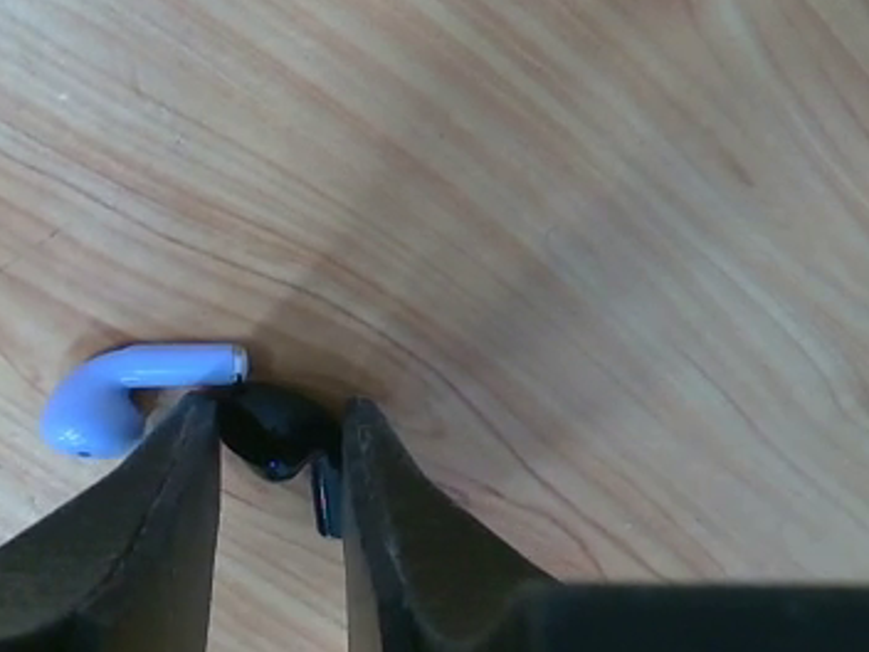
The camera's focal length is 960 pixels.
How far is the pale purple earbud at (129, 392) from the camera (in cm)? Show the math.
Real size ≈ 2.8 cm
Endpoints: (50, 442), (209, 343)
Apparent size = √((209 - 50)² + (442 - 343)²) = 187 px
Depth = focal length × real size / apparent size = 960 × 2.8 / 187 = 14.4 cm
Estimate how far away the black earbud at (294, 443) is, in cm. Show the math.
Real size ≈ 1.4 cm
Endpoints: (265, 475), (325, 410)
Apparent size = √((325 - 265)² + (475 - 410)²) = 88 px
Depth = focal length × real size / apparent size = 960 × 1.4 / 88 = 15.3 cm
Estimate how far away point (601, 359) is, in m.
0.143
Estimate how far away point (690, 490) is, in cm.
15.5
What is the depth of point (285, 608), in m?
0.174
